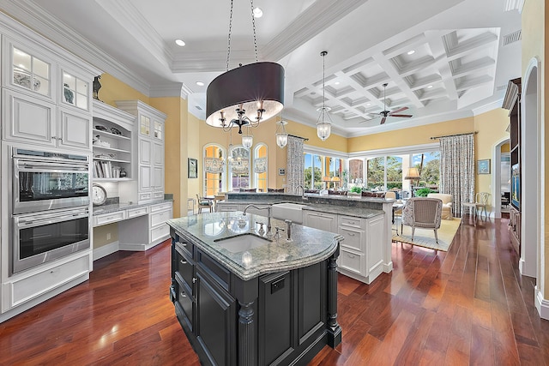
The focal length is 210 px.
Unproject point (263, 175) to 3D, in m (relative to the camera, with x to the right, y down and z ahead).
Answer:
(-0.39, -0.28, 7.86)

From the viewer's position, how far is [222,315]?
4.28ft

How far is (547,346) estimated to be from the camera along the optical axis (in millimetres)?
1758

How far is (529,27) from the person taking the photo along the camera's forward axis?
2.57 metres

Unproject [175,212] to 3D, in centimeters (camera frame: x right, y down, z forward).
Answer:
(-229, 67, 494)

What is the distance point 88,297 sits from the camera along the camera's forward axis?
254 cm

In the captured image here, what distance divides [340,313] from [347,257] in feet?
2.89

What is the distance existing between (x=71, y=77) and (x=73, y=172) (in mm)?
1233

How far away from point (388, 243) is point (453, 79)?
558 cm

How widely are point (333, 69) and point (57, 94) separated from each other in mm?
4402

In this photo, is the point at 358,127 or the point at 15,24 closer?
the point at 15,24

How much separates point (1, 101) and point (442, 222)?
923 cm

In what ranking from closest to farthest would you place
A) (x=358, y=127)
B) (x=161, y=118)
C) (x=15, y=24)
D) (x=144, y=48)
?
1. (x=15, y=24)
2. (x=144, y=48)
3. (x=161, y=118)
4. (x=358, y=127)

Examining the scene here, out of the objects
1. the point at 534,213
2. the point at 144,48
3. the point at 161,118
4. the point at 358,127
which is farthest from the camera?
the point at 358,127

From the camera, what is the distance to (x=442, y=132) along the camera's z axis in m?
8.15

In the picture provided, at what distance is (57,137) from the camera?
257 cm

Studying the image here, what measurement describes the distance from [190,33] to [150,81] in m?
1.69

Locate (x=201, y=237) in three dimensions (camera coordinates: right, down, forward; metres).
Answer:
(-0.57, 0.43, 1.66)

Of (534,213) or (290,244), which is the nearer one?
(290,244)

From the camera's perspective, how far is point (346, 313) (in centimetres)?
223

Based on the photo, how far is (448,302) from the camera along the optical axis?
94.6 inches

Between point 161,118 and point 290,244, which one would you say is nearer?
point 290,244

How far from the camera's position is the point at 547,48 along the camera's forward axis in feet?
6.80
